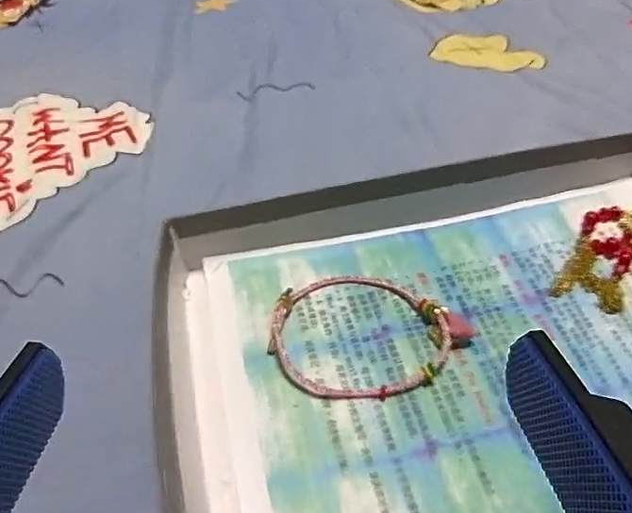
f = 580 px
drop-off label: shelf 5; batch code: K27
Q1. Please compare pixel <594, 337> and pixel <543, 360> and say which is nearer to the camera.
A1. pixel <543, 360>

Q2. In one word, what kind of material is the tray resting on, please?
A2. Fabric

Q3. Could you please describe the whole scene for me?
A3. A shallow grey tray or box holds a blue-green printed sheet with columns of text, and a thin pinkish cord bracelet lies on it near a red and gold beaded item. The tray rests on blue fabric printed with yellow shapes, squiggles and a white patch with red lettering. Two dark blue gripper fingers reach in from the lower edges.

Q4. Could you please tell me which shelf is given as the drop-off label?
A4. Shelf 5

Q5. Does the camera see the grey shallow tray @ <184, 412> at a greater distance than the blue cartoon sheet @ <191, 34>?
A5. no

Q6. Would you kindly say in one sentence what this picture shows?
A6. A robot gripper is positioned over a thin cord bracelet lying on a printed sheet inside a shallow grey tray.

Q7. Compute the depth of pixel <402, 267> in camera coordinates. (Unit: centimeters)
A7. 29.2 centimeters

